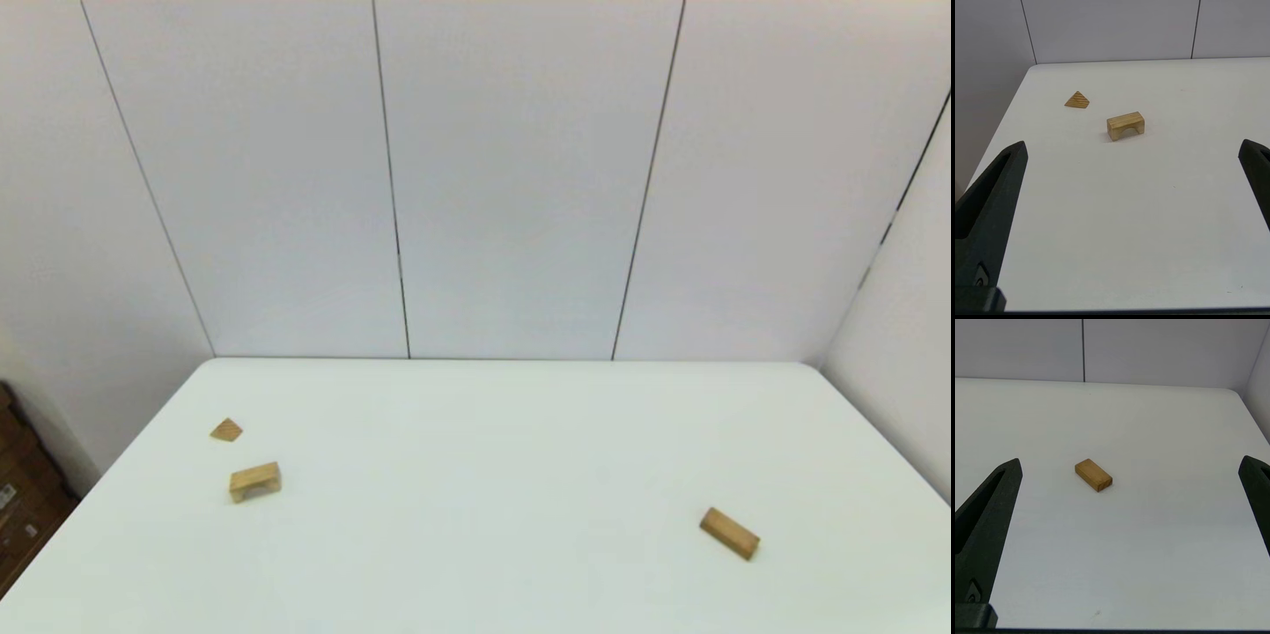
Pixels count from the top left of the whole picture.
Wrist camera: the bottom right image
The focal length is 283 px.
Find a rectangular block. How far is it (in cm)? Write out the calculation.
Position in the image: (1093, 475)
Endpoints: (1079, 463), (1107, 487)
Apparent size = sqrt((1107 - 1079)^2 + (487 - 463)^2) = 37 px
Actual size ≈ 5.9 cm
Distance from the camera = focal length * actual size / apparent size = 283 * 5.9 / 37 = 45.1 cm
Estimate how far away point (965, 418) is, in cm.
58.3
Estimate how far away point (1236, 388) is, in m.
0.711
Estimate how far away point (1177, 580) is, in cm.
31.9
